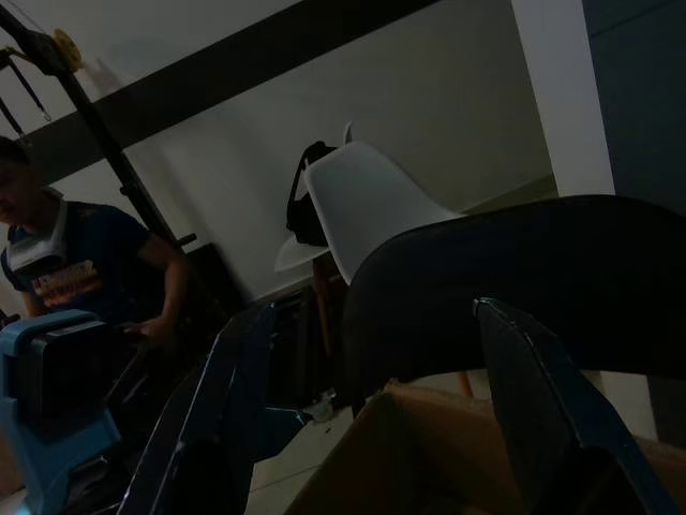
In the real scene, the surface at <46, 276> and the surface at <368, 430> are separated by 112.3 centimetres, point to point.
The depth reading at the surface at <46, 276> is 117.7 centimetres.
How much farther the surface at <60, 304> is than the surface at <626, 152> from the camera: 68.6 centimetres.
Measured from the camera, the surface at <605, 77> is 49.4 centimetres away.
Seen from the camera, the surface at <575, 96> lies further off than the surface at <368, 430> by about 12.7 centimetres.
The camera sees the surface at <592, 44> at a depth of 48.1 centimetres.
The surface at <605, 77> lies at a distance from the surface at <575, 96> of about 5.4 centimetres.
